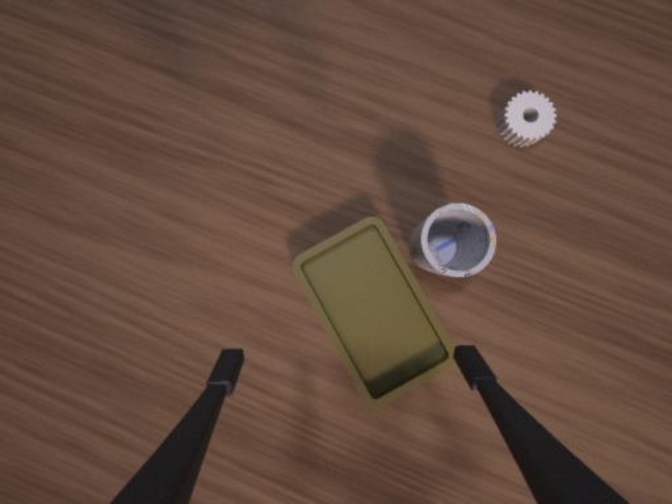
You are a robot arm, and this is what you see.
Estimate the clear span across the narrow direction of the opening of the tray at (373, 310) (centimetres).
7.3
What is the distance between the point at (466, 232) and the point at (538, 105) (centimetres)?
13.3
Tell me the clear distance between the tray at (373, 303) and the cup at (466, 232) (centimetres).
0.8
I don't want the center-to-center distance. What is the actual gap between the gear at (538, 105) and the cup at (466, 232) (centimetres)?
9.3
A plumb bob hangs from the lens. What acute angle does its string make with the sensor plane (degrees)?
86
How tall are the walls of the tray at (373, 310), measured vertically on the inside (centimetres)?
0.9
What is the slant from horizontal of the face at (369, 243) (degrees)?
0
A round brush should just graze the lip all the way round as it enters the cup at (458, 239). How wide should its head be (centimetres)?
4.4
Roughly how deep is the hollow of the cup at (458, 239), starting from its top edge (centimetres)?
5.2
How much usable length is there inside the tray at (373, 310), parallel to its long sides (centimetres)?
12.9
